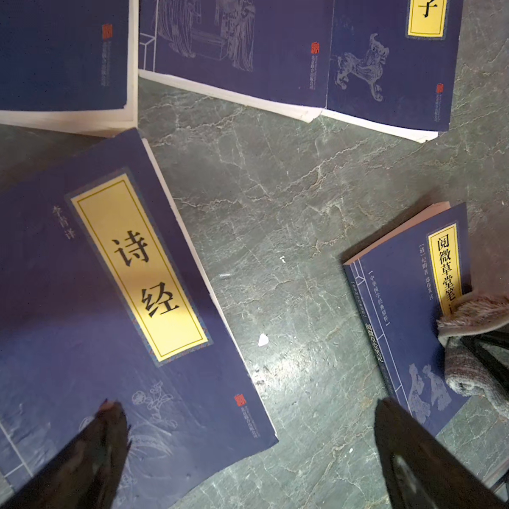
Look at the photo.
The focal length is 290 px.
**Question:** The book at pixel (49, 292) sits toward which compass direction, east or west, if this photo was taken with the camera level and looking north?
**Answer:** west

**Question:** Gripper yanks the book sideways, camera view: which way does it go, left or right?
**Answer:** right

